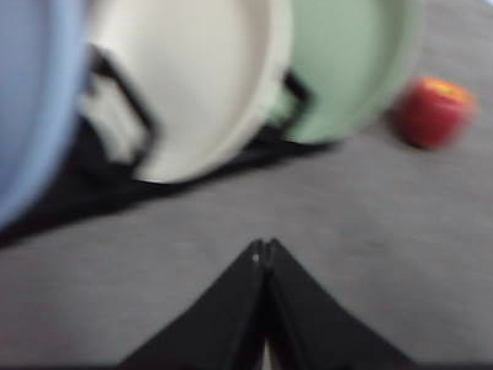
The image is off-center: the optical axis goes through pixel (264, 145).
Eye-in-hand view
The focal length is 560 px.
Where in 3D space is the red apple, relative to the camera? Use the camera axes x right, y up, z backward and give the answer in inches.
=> [6.7, 1.5, -21.9]
